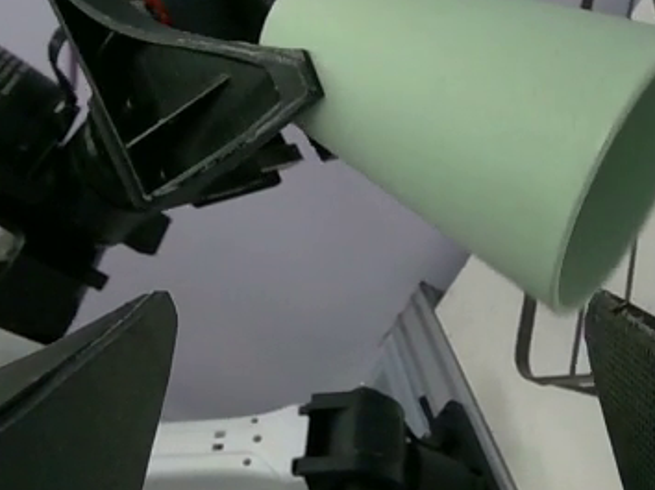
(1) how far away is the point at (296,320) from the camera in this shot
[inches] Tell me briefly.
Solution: 33.0 inches, roughly.
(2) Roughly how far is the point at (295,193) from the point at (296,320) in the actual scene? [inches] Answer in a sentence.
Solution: They're about 6.2 inches apart.
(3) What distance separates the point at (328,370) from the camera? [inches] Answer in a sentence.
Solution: I'd estimate 34.3 inches.
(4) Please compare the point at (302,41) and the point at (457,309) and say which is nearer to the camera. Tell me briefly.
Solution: the point at (302,41)
